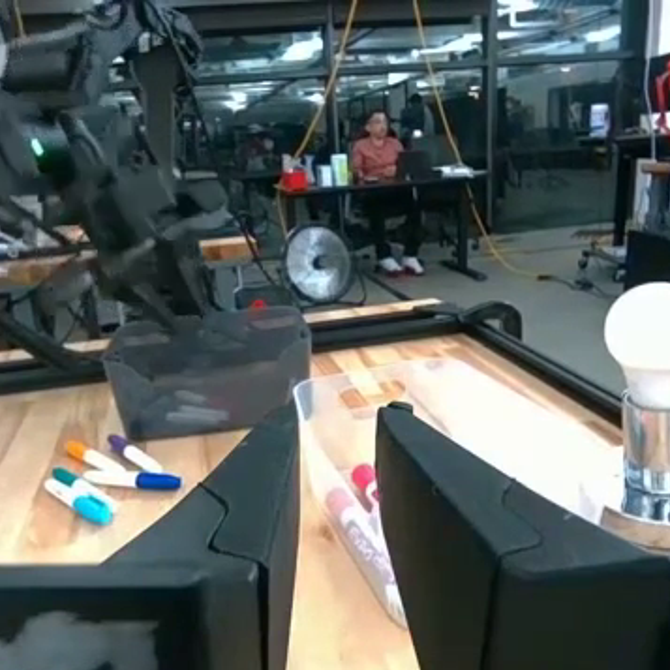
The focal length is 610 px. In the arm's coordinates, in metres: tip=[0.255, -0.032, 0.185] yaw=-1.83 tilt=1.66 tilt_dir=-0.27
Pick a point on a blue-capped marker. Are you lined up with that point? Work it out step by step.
Blue-capped marker: pixel (128, 479)
Where the gripper would land if lowered straight down: below the picture
Offset right in the picture ≈ -0.162 m
Offset up in the picture ≈ 0.343 m
Picture right, in the arm's axes = (cos(yaw), sin(yaw)) = (cos(-1.83), sin(-1.83)) = (-0.256, -0.967)
Picture up, in the arm's axes = (-sin(yaw), cos(yaw)) = (0.967, -0.256)
Move = offset right × picture right + offset up × picture up = -0.162 × (-0.256, -0.967) + 0.343 × (0.967, -0.256) = (0.373, 0.069) m
Target = tip + move = (0.255, -0.032) + (0.373, 0.069) = (0.628, 0.037) m
Distance to move = √(0.373² + 0.069²) = 0.379 m
Lined up (within 0.02 m)? 0.379 ≥ 0.02, so no
